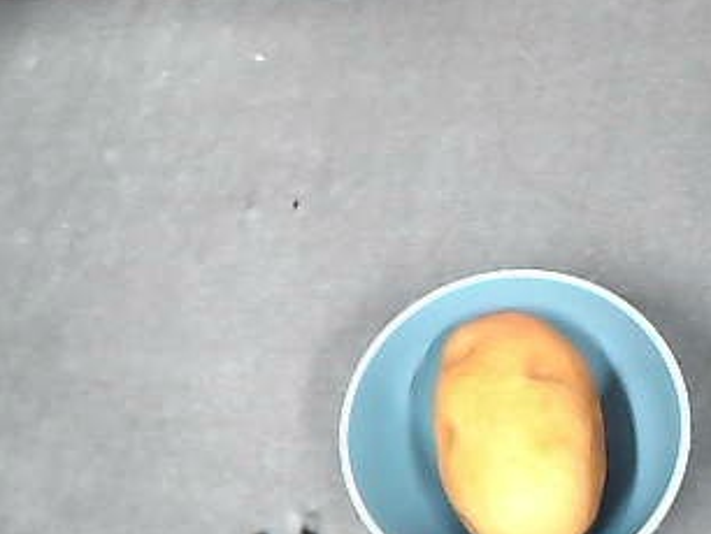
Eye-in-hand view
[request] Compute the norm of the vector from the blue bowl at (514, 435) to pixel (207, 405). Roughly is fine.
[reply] About 17 cm.
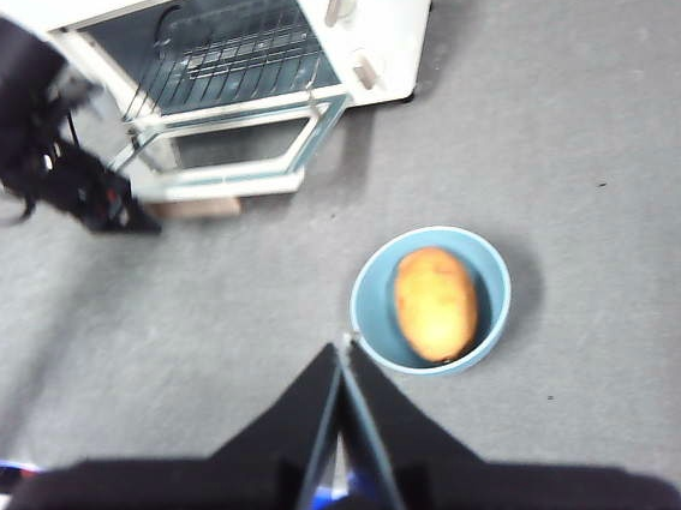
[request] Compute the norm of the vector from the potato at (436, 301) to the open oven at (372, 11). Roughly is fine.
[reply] About 26 cm.
